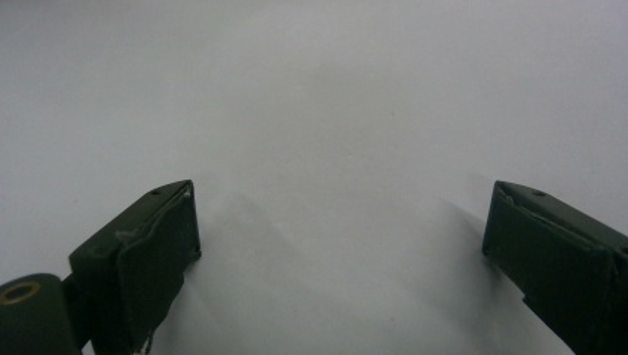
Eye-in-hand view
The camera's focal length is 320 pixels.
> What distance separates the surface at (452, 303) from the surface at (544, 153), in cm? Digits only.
6.7
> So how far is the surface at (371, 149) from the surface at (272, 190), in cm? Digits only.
3.8
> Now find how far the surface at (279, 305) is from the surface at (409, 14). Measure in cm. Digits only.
13.8
